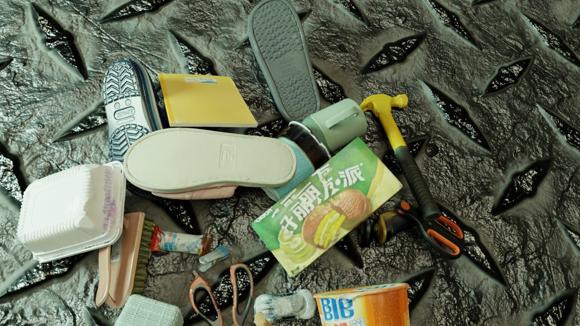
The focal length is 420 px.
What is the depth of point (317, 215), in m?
0.674
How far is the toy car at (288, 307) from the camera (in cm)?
68.0
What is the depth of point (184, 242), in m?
0.684
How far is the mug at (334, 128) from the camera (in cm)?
78.8
